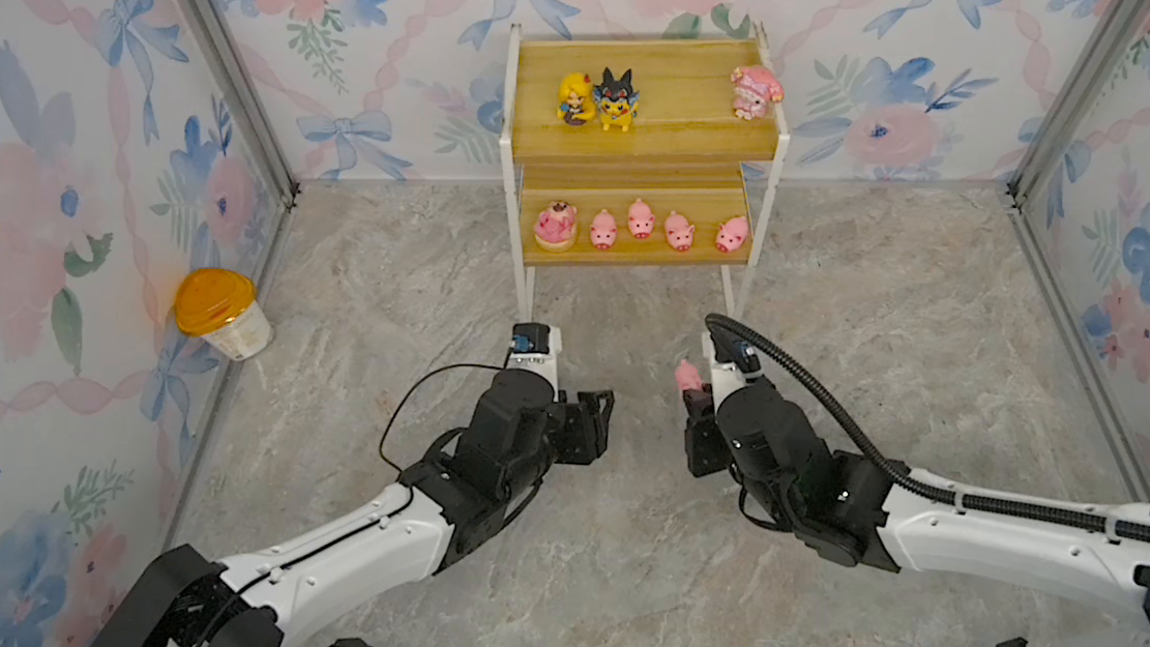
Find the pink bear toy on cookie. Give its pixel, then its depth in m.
(556, 226), 0.927 m
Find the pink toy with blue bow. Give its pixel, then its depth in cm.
(756, 88), 78.8 cm
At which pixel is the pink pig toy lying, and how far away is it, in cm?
(679, 234), 93.0 cm
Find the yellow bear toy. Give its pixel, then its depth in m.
(578, 99), 0.802 m
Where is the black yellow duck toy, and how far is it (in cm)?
(617, 99), 77.9 cm
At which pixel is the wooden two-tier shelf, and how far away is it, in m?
(656, 152), 0.803 m
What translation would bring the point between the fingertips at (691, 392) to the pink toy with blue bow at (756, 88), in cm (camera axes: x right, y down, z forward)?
5.9, -32.0, -5.9
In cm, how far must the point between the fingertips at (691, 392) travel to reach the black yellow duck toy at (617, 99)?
32.5
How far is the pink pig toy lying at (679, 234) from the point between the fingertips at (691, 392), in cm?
19.5
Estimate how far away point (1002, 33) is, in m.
1.06
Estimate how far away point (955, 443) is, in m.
0.96
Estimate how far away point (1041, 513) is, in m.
0.51
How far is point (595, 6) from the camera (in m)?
1.03
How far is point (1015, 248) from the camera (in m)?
1.16
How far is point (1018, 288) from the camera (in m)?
1.12
